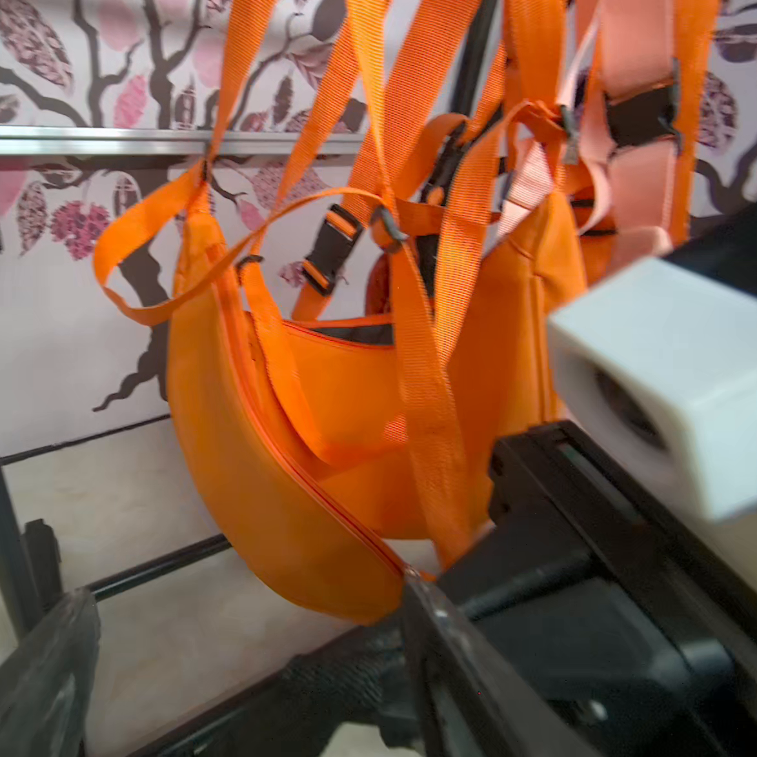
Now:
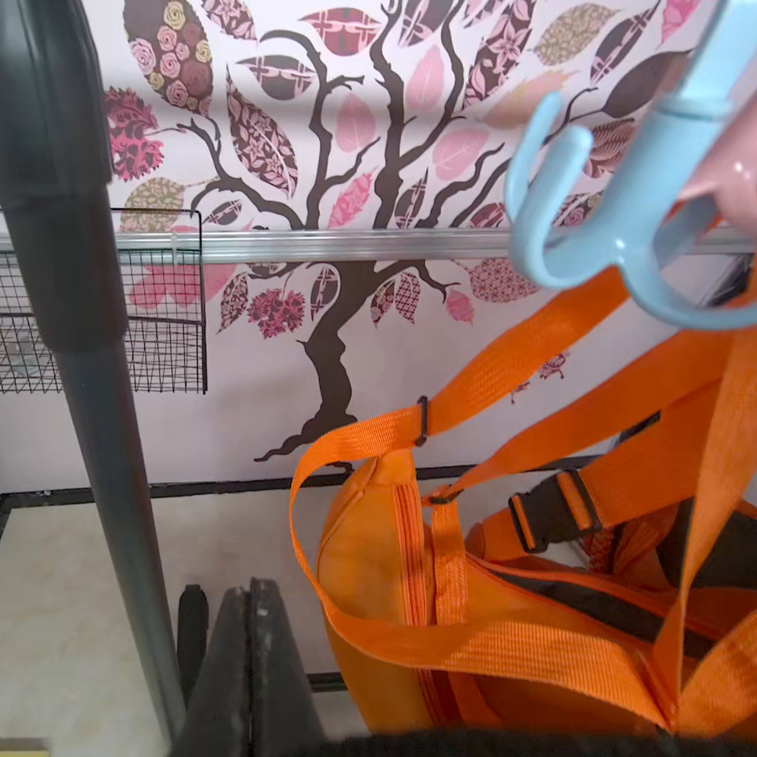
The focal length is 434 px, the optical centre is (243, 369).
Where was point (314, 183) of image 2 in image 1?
[91, 81]
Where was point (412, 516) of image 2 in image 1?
[218, 279]
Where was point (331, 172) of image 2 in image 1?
[105, 71]
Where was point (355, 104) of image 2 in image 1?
[113, 1]
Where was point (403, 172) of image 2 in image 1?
[171, 76]
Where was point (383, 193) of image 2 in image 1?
[158, 96]
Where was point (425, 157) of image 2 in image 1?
[187, 62]
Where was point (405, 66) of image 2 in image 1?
out of view
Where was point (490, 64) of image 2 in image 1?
out of view
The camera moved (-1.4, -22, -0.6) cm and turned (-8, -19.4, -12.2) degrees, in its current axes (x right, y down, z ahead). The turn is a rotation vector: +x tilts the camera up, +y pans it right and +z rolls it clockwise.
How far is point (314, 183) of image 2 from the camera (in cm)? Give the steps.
Match in image 1: (91, 81)
Lens distortion: small, but non-square pixels can throw off triangulation
Depth by eye ≈ 51.8 cm
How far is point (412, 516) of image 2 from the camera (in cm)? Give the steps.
Match in image 1: (218, 279)
Lens distortion: small, but non-square pixels can throw off triangulation
Depth by eye ≈ 34.3 cm
